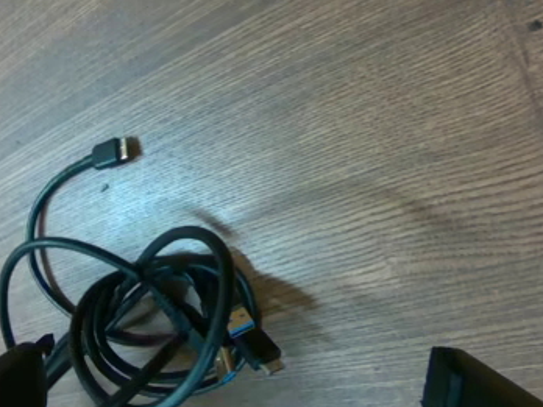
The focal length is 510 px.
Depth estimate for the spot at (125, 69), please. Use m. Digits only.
0.293
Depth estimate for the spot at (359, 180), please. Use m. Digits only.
0.237
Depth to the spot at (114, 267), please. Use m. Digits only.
0.295
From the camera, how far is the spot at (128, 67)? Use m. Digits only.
0.292
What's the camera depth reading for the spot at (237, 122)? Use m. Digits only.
0.263
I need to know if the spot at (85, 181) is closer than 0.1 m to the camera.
No
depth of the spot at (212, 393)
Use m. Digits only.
0.280
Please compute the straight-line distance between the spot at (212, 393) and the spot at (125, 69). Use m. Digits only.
0.192
